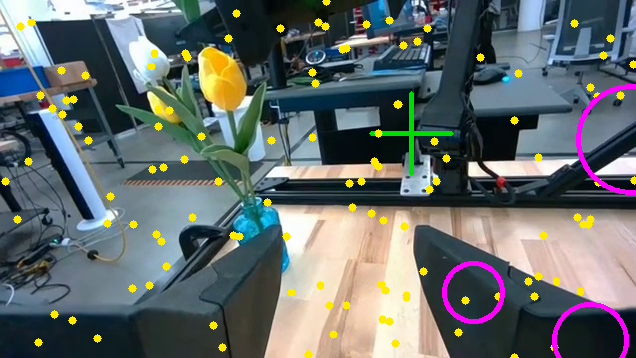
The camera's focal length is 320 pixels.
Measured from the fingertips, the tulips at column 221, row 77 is 168 millimeters away.
